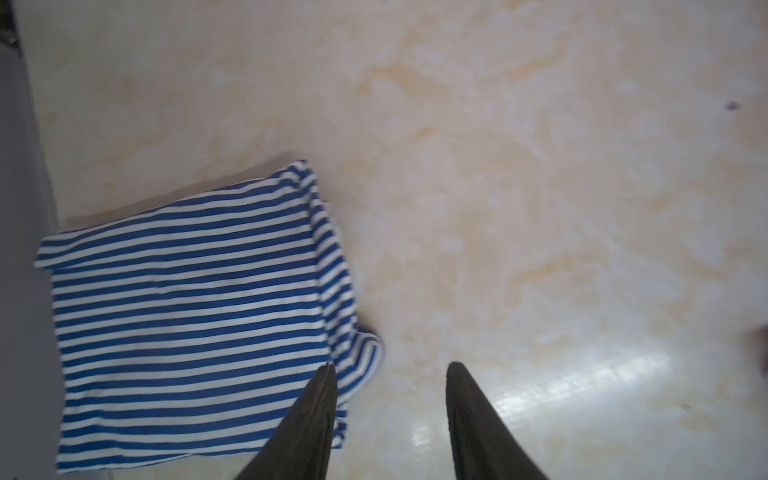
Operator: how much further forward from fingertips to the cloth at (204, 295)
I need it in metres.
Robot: About 0.092 metres along the axis.
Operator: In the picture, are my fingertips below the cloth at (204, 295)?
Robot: Yes.
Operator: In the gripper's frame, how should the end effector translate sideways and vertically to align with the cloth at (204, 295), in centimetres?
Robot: The in-plane displacement from the gripper axis to the cloth at (204, 295) amounts to 12.8 centimetres to the left and 3.6 centimetres down.
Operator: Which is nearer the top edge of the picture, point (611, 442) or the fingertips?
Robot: The fingertips are closer to the top edge than point (611, 442).
